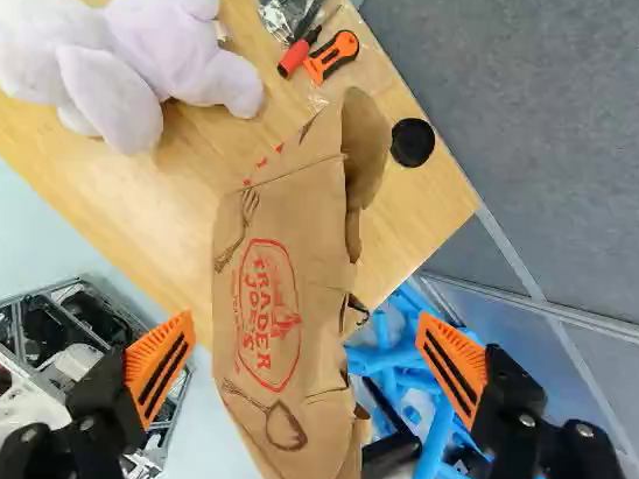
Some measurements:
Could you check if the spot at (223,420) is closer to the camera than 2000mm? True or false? true
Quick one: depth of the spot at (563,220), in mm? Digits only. 538
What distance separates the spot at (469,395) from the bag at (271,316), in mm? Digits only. 242
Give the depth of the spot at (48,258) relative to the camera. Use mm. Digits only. 975
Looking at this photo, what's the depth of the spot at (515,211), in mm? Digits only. 612
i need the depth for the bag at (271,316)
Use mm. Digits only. 328
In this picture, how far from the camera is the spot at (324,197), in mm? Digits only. 217
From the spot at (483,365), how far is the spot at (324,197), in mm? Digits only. 147
